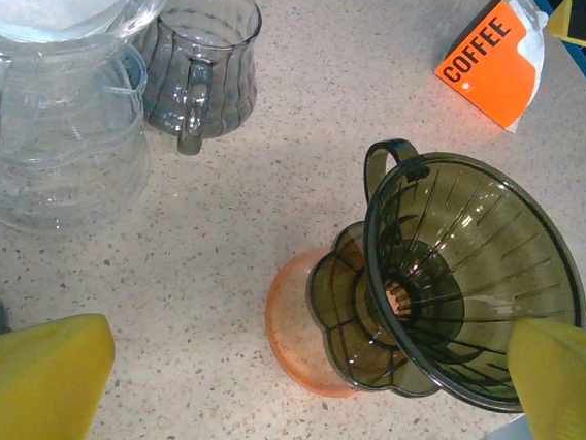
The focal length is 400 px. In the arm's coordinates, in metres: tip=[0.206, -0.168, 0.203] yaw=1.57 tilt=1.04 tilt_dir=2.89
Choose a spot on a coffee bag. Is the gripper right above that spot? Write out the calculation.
Coffee bag: at (485, 63)
Spot straight below the gripper: (188, 388)
Gap right in the image ≈ 0.268 m
Gap up in the image ≈ 0.333 m
Image right, in the arm's axes = (cos(yaw), sin(yaw)) = (cos(1.57), sin(1.57)) = (0.001, 1.000)
Image up, in the arm's axes = (-sin(yaw), cos(yaw)) = (-1.000, 0.001)
Move = gap right * image right + gap up * image up = 0.268 * (0.001, 1.000) + 0.333 * (-1.000, 0.001) = (-0.333, 0.268) m
Target = tip + move = (0.206, -0.168) + (-0.333, 0.268) = (-0.127, 0.100) m
Length of the move = sqrt((-0.333)^2 + 0.268^2) = 0.427 m
Lined up (within 0.02 m)? 0.427 >= 0.02, so no
